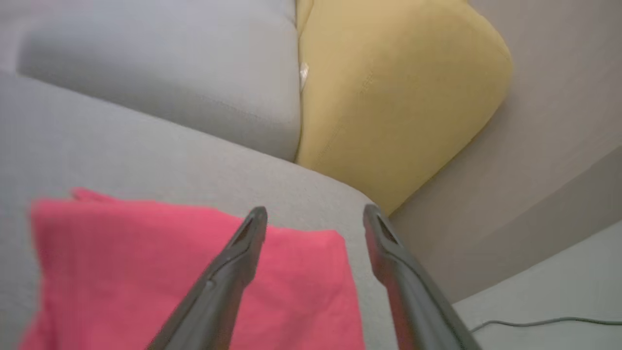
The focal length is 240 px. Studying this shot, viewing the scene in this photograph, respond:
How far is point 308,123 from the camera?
1.873ft

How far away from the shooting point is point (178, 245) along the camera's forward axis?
136 mm

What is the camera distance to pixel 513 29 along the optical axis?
494mm

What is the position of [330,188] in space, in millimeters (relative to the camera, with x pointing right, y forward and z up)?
(33, 412, 10)

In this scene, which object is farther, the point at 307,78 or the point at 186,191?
the point at 307,78

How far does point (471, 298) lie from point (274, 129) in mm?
701

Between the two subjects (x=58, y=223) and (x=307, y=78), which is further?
(x=307, y=78)

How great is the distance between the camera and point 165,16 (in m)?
0.556

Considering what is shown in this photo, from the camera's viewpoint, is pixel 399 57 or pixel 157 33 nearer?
pixel 399 57

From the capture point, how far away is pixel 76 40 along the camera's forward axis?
39.9cm

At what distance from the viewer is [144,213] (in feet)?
0.444

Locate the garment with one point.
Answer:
(145, 258)

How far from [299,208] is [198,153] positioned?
14.9 cm

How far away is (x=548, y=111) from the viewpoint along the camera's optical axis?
0.398m

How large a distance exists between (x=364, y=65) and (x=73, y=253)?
0.450 metres

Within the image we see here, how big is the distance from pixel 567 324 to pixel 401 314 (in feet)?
2.283

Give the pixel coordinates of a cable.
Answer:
(566, 319)

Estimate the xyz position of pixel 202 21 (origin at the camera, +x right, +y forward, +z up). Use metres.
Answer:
(-0.292, 0.629, 0.465)

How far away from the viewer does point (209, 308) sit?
0.201 ft
